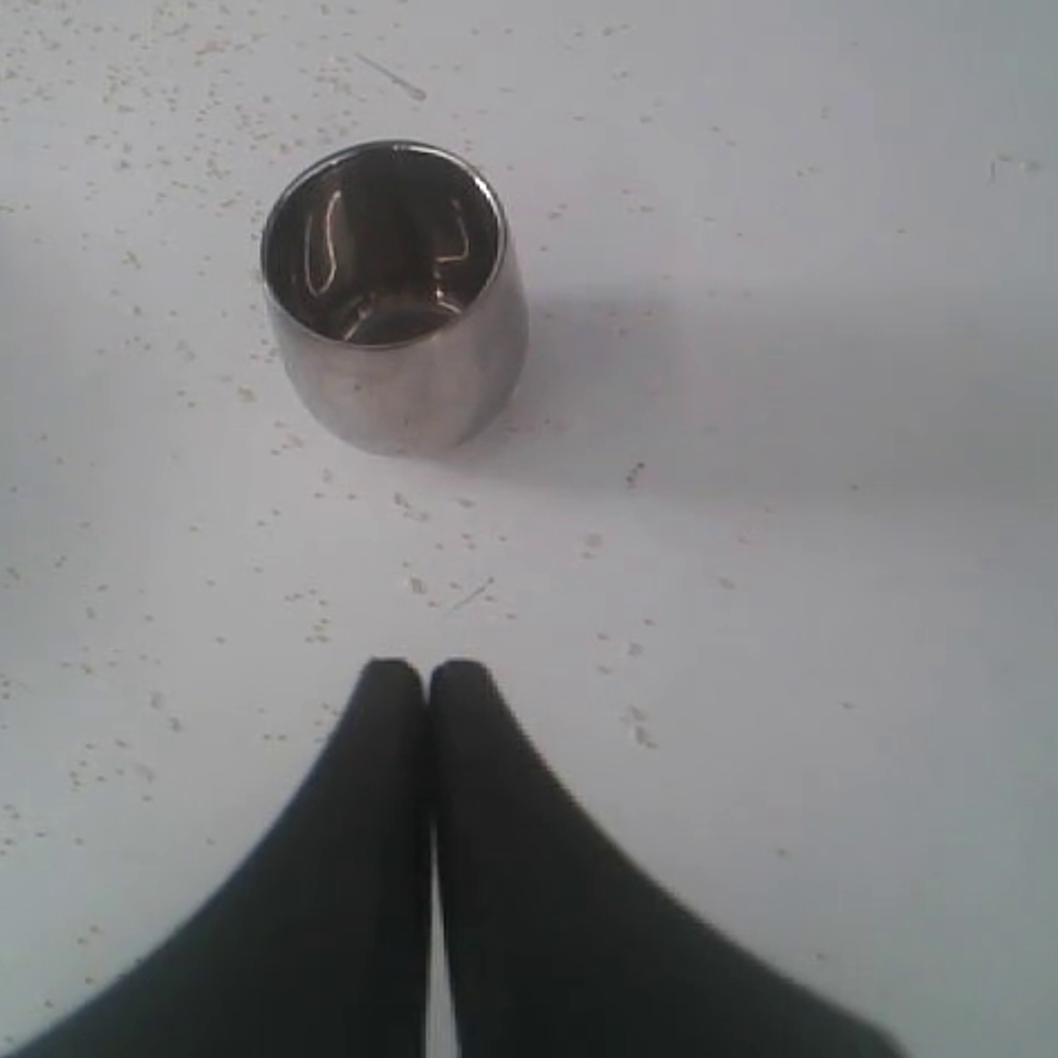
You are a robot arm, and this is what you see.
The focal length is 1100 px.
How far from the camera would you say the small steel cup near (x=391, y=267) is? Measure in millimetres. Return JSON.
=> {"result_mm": 355}
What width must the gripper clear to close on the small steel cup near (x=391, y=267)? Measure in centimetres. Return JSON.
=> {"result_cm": 6.9}
